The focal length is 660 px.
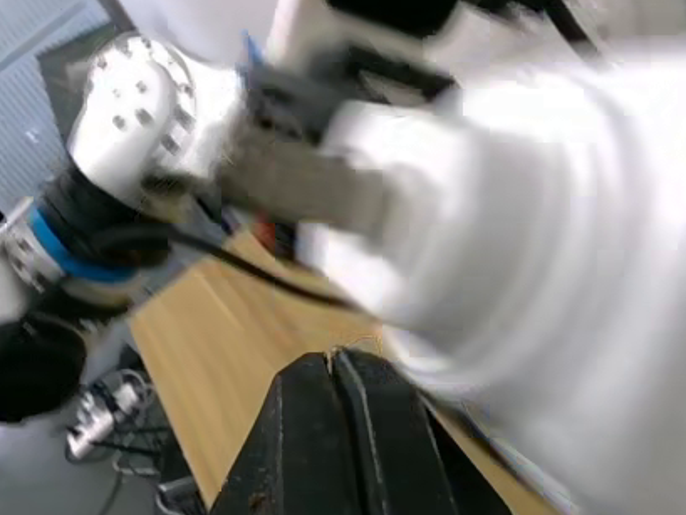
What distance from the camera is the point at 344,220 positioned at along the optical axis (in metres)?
0.085

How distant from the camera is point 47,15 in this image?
1293 millimetres

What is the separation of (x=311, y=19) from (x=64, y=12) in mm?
1307

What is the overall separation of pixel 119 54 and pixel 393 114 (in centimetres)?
21.6

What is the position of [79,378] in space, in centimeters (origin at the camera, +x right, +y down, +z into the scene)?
(-13.3, 6.1, 31.6)

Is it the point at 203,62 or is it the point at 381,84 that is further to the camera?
the point at 203,62

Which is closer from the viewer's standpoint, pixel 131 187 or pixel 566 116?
pixel 566 116

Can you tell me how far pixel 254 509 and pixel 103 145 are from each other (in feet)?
0.781

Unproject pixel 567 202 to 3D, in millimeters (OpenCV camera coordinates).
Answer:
(24, -6, 74)

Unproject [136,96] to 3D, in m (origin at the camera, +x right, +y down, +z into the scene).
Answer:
(-0.084, -0.066, 0.267)

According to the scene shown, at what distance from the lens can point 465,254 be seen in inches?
2.99

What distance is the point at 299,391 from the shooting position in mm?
77

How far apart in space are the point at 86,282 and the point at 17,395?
66 mm

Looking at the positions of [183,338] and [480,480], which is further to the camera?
[183,338]

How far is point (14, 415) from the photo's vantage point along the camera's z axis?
303 mm

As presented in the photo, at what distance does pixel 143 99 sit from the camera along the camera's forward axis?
266mm

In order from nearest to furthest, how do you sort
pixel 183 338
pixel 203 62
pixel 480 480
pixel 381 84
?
pixel 480 480 < pixel 381 84 < pixel 203 62 < pixel 183 338

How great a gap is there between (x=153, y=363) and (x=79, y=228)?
15.03 inches

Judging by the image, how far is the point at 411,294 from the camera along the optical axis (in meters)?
0.080

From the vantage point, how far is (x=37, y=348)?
0.964ft

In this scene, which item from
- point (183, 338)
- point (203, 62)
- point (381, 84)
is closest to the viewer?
point (381, 84)

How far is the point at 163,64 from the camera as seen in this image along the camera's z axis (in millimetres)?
269
